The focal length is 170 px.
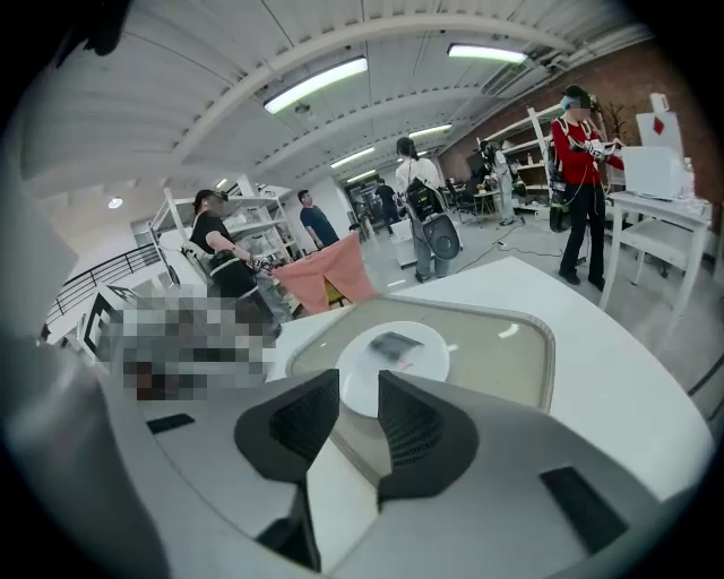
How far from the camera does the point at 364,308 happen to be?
38.0 cm

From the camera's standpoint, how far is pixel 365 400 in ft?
0.595

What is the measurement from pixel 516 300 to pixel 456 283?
0.128 metres

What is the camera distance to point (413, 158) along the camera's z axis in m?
1.382

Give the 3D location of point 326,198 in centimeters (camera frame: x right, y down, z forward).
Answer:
(-107.1, -274.8, 491.9)

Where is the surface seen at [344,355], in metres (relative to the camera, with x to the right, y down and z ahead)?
(-0.025, 0.109, 0.255)

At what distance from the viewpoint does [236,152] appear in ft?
6.824

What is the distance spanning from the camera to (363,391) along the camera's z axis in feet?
0.636

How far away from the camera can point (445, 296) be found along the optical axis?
30.8 cm

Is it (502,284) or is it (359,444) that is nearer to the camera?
(359,444)

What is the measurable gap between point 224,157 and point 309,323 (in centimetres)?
355.8

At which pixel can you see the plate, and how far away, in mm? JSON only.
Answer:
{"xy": [360, 378], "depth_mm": 214}

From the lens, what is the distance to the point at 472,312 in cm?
23.9

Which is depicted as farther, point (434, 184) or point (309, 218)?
point (309, 218)

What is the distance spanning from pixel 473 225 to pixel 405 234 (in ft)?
6.567

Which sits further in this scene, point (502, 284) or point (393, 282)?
point (393, 282)

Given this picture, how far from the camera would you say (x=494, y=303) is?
0.236 metres

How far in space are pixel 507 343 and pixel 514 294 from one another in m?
0.118
